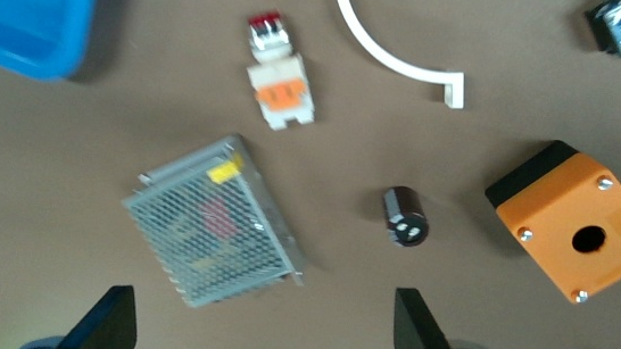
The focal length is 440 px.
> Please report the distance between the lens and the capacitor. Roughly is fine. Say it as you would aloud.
Thirty-two centimetres
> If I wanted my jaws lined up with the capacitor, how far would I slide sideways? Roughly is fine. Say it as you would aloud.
Nine centimetres to the right
